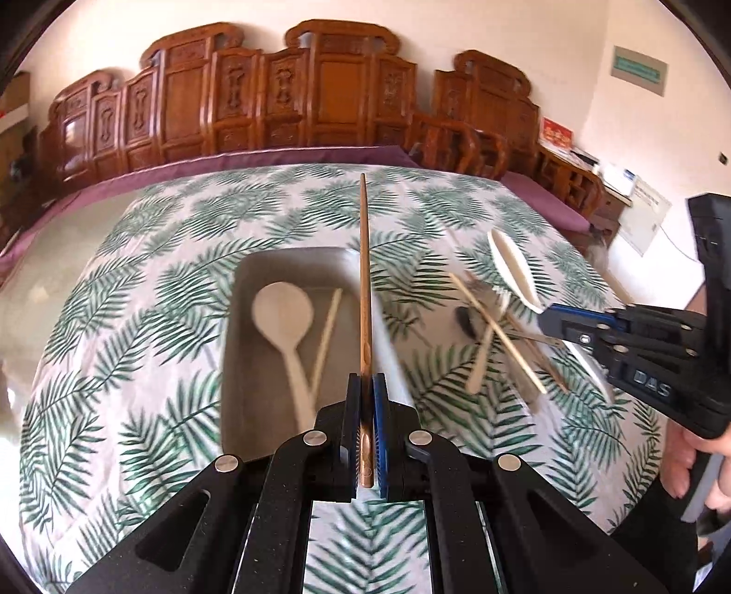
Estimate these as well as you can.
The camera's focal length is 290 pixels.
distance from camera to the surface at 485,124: 119.2 cm
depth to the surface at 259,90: 91.7 cm
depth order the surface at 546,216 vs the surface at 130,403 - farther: the surface at 546,216
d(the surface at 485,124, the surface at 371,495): 158.9 cm
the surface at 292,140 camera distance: 107.5 cm
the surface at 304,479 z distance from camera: 6.2 cm
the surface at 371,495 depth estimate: 16.6 cm
